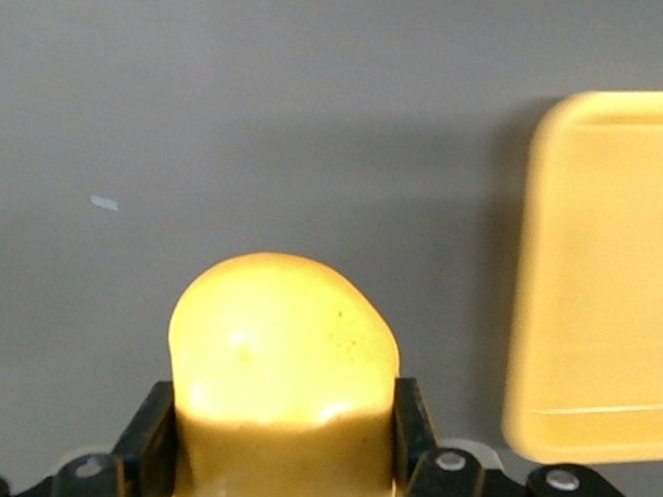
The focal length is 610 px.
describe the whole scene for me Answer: A gripper with black fingers is at the bottom of the view, with a smooth, rounded yellow object between them. To the right is part of a yellow, shallow tray-like item with rounded corners. Both are seen against a plain grey surface that has a small pale mark on the left.
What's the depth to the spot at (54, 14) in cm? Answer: 33.6 centimeters
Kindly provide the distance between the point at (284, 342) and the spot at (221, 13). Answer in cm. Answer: 26.4 centimeters
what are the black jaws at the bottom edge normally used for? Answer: Gripping and picking up objects.
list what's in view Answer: A rounded yellow object, a yellow tray-like item, black gripper fingers and a small pale mark on a grey surface.
